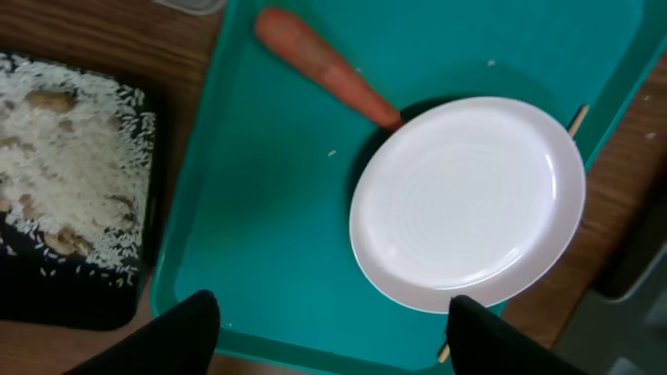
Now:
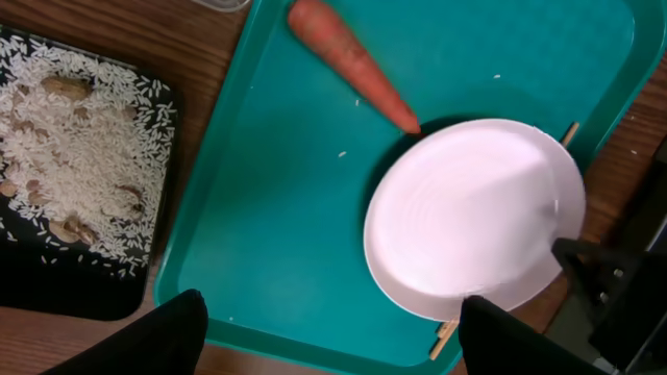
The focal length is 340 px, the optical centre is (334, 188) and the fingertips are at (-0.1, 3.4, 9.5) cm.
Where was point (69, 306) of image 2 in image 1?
[66, 318]
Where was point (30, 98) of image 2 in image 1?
[16, 114]
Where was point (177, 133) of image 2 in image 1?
[163, 141]
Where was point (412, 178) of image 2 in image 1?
[394, 168]
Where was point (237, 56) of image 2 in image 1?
[212, 69]
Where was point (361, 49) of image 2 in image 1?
[331, 54]
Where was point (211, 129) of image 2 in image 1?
[193, 139]
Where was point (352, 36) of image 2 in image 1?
[322, 43]
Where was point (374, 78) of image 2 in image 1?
[348, 81]
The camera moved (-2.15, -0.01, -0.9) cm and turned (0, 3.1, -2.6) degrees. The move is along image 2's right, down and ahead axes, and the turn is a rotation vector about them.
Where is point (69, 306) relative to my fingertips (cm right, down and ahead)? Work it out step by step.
Same point in image 1: (66, 318)
Lens distortion: small
With the camera's turn undone = (66, 318) rotated by (0, -3.1, 2.6) degrees = (29, 311)
Disparity in x = 29 − 69 = -40 px
Pixels from centre = 29 − 334 = -305 px
Depth = (focal length × move right − pixels from centre × move ahead) ÷ disparity = (340 × (-2.15) − (-305) × (-0.9)) ÷ (-40) = (-731 − 274.5) ÷ (-40) = -1005.5 ÷ (-40) = 25.1 cm
Right of the camera ≈ -19.9 cm
Down from the camera ≈ 8.8 cm
From the fingertips = (right, down, depth) − fingertips = (-19.9, 8.8, 25.1) − (-0.1, 3.4, 9.5) = (-19.8, 5.4, 15.6) cm
Is that point where the fingertips would close? no
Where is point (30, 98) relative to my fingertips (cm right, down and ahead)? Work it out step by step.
Same point in image 1: (16, 114)
Lens distortion: small
With the camera's turn undone = (16, 114) rotated by (0, -3.1, 2.6) degrees = (-16, 94)
Disparity in x = -16 − 30 = -46 px
Pixels from centre = -16 − 334 = -350 px
Depth = (focal length × move right − pixels from centre × move ahead) ÷ disparity = (340 × (-2.15) − (-350) × (-0.9)) ÷ (-46) = (-731 − 315) ÷ (-46) = -1046 ÷ (-46) = 22.7 cm
Right of the camera ≈ -20.6 cm
Down from the camera ≈ -6.1 cm
From the fingertips = (right, down, depth) − fingertips = (-20.6, -6.1, 22.7) − (-0.1, 3.4, 9.5) = (-20.5, -9.5, 13.2) cm
Is that point where the fingertips would close? no
